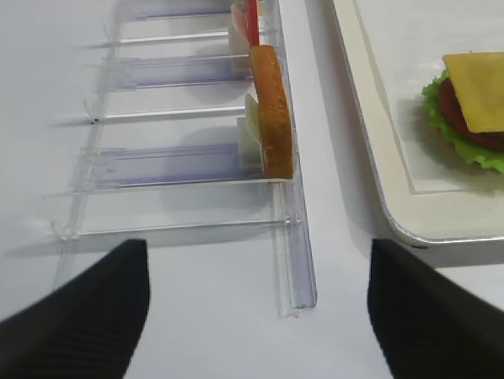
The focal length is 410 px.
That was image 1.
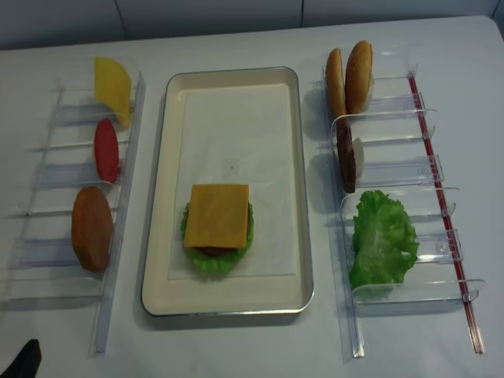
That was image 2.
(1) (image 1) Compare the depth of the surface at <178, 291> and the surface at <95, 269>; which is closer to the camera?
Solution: the surface at <95, 269>
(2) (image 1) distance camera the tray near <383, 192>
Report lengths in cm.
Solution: approx. 30.5 cm
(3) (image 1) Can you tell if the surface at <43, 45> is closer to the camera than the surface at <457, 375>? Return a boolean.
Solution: false
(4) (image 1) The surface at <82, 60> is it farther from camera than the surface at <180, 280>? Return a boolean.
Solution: true
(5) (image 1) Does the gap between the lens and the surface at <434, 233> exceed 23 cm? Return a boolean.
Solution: true
